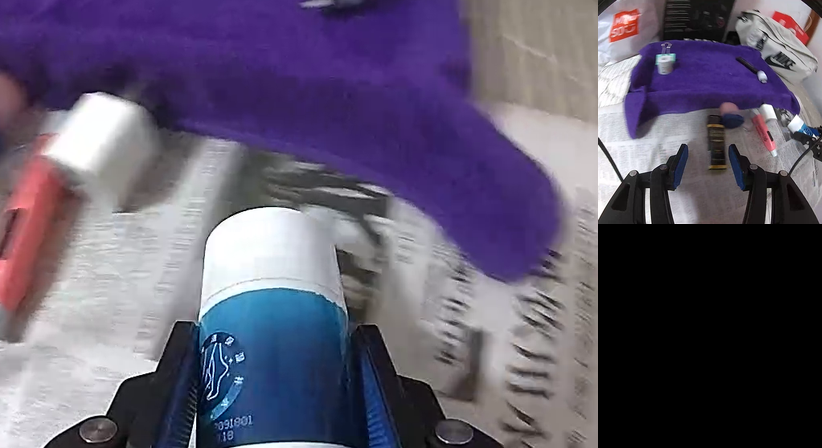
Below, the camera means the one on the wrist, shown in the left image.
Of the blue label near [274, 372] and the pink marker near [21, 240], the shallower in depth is the blue label.
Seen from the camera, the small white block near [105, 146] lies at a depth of 148 mm.
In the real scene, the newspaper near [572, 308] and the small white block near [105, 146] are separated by 155 mm, point to point.
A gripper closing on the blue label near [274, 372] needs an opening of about 30 mm.
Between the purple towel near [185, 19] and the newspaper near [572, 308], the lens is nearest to the newspaper.
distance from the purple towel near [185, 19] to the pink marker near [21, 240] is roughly 122 mm
